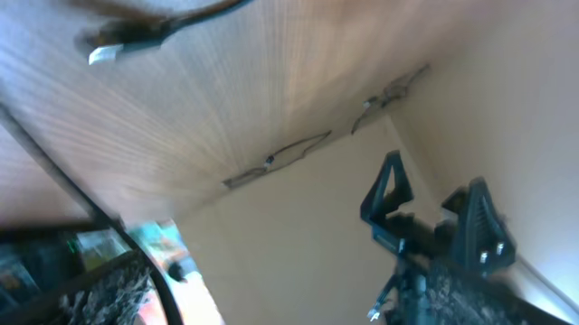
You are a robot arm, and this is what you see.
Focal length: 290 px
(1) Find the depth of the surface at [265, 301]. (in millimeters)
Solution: About 916 mm
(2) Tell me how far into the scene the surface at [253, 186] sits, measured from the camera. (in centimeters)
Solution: About 95.7 cm
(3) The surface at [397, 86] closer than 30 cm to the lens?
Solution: Nope
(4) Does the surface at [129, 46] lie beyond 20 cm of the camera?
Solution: Nope
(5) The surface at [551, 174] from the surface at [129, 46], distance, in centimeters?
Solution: About 68.2 cm
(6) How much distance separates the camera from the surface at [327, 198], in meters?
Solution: About 0.959 m
